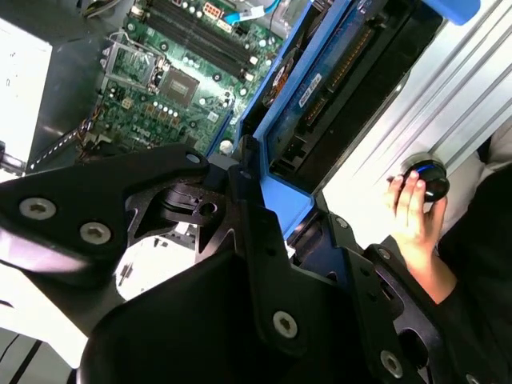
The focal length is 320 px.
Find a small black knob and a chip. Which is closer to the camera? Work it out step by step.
Small black knob: at (430, 170), depth ≈ 46.4 cm
Chip: at (178, 87), depth ≈ 42.1 cm
Depths: 42.1 < 46.4
Closer to the camera: chip
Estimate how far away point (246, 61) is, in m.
0.398
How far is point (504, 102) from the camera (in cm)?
45.0
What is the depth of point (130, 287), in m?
0.653
